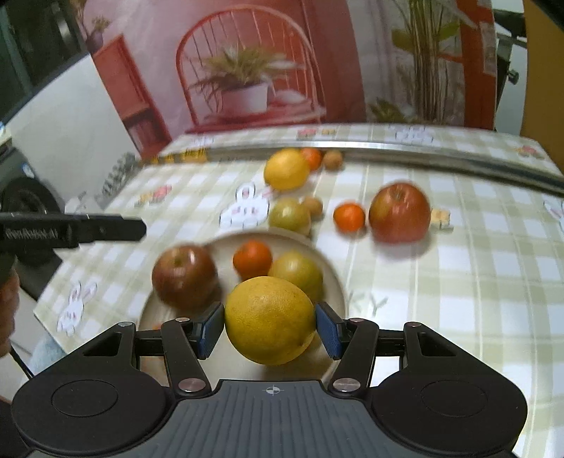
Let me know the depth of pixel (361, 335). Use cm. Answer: 8.4
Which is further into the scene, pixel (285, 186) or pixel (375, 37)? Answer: pixel (375, 37)
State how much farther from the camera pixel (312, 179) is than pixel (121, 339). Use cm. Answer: 29.3
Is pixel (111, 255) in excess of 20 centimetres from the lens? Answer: Yes
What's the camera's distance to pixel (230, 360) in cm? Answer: 21.5
